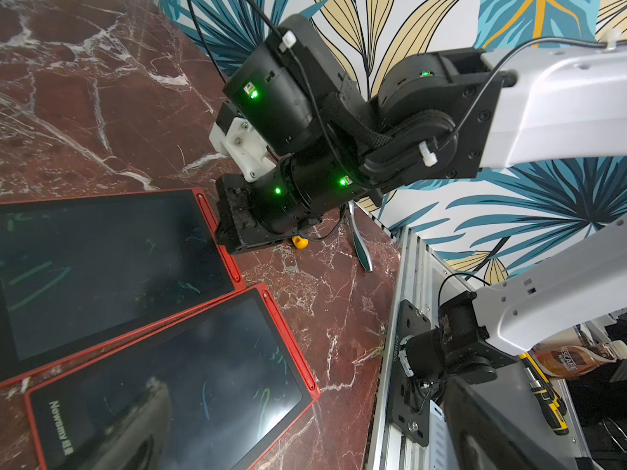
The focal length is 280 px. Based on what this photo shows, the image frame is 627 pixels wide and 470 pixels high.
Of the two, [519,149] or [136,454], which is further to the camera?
[519,149]

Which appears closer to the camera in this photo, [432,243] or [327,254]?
[327,254]

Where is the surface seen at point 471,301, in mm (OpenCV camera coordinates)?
(200, 79, 358)

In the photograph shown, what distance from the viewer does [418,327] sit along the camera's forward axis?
49.4cm

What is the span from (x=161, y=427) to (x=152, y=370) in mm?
189

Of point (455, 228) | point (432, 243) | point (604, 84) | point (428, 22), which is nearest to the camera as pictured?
point (604, 84)

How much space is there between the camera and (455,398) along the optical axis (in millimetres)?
89

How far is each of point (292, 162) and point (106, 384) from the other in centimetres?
22.7

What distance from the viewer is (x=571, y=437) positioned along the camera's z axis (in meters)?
0.604

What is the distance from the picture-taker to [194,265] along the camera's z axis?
1.025 feet

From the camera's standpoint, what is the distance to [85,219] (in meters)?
0.268

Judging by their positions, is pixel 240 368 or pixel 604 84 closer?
pixel 604 84

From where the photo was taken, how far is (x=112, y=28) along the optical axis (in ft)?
1.382

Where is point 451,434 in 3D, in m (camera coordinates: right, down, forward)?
(0.045, 0.061, 0.092)

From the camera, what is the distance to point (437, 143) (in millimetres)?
168

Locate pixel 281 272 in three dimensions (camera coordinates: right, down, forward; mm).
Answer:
(-45, 48, 385)

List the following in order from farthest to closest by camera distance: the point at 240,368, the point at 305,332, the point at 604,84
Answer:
the point at 305,332, the point at 240,368, the point at 604,84

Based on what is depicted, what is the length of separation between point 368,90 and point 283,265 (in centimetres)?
36.7

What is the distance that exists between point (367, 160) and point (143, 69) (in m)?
0.422

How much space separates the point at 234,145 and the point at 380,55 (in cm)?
36.7

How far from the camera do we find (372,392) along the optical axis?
379 mm

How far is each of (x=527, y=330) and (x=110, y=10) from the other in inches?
28.37

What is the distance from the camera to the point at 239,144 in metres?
0.286
